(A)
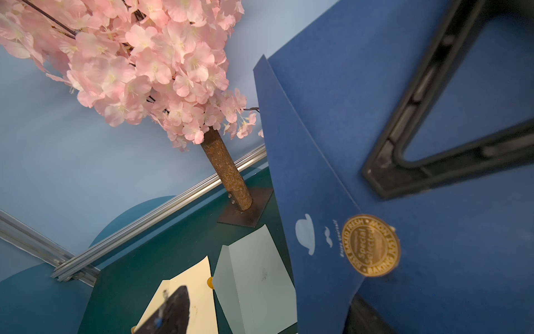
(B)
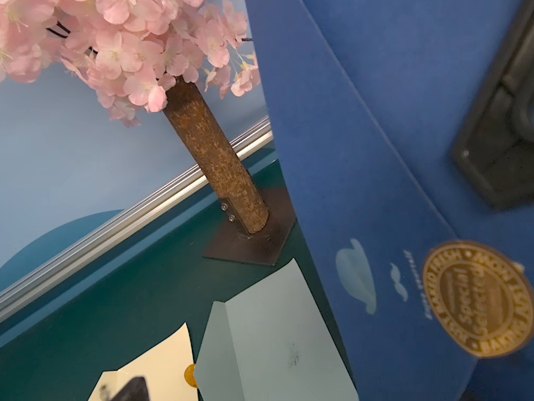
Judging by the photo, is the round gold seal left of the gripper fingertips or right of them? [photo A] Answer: right
